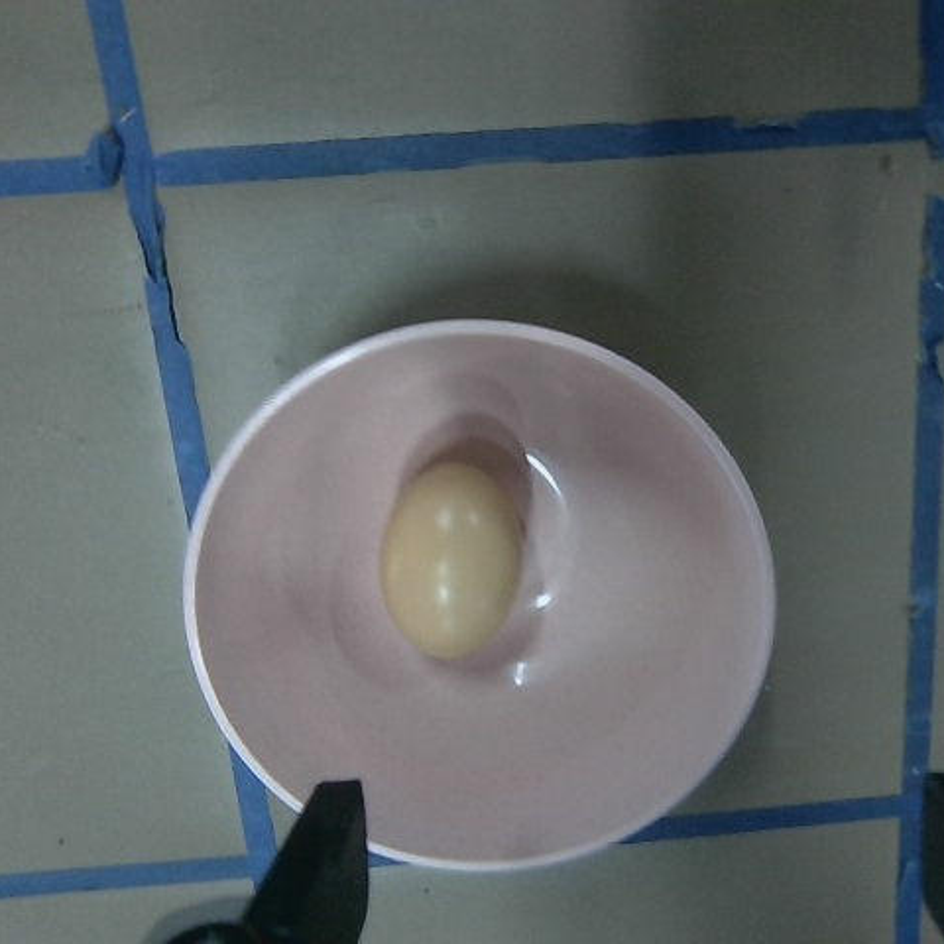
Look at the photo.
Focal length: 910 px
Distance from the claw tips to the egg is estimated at 12 cm.
